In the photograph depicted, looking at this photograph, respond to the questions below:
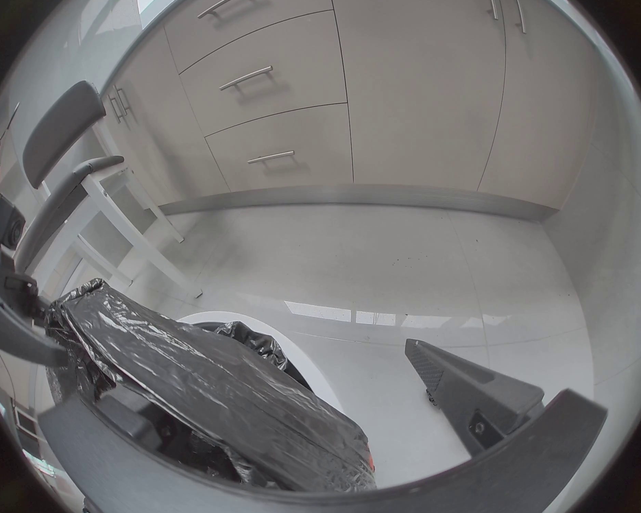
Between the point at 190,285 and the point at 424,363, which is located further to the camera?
the point at 190,285

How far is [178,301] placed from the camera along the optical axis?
0.46 metres

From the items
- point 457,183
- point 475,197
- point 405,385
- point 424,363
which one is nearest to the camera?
point 424,363

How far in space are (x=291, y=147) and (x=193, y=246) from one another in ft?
1.77

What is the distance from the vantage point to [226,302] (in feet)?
1.43

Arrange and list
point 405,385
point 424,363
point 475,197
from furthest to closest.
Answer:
point 475,197 > point 405,385 > point 424,363

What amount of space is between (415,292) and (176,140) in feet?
2.89

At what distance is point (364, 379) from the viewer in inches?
11.21

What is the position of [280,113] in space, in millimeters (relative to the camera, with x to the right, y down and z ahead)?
(-100, -364, 369)

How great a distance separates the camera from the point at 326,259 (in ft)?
1.57

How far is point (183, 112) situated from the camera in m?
0.36

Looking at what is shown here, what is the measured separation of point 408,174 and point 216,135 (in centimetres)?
58.0

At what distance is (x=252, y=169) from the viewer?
0.52 metres

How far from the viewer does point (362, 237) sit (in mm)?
508

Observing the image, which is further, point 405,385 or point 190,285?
point 190,285

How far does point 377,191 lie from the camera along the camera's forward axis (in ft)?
1.81

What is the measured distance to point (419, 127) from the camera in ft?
1.08

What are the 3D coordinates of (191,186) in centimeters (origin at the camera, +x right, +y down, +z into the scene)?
(-54.1, -29.1, 61.0)

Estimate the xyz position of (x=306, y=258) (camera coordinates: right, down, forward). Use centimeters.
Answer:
(-3.7, 0.4, 49.3)

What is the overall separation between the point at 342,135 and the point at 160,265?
1.821 ft

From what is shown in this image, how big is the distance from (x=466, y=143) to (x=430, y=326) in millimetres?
446

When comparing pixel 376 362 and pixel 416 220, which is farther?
pixel 416 220

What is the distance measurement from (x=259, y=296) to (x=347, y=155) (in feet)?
1.42
